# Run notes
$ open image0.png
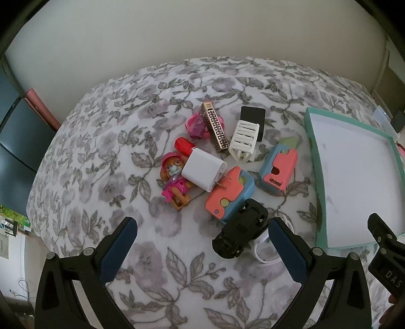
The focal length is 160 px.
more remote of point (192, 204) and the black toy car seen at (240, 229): point (192, 204)
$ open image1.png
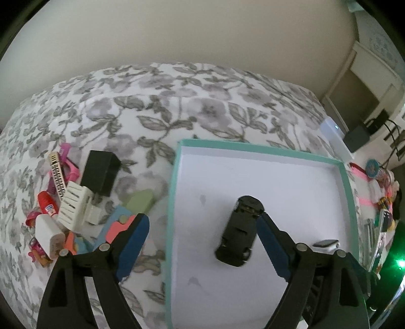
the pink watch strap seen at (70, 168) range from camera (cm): 17.0
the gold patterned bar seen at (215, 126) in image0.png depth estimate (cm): 21.8
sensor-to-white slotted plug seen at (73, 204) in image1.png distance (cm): 11.7
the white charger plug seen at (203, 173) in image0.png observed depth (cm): 18.2
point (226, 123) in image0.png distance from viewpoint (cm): 25.9
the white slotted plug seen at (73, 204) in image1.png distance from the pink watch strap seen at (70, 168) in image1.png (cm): 9.2
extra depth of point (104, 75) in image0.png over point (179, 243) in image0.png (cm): 34.0
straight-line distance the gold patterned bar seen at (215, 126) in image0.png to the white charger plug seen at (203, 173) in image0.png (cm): 7.9
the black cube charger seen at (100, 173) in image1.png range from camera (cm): 15.4
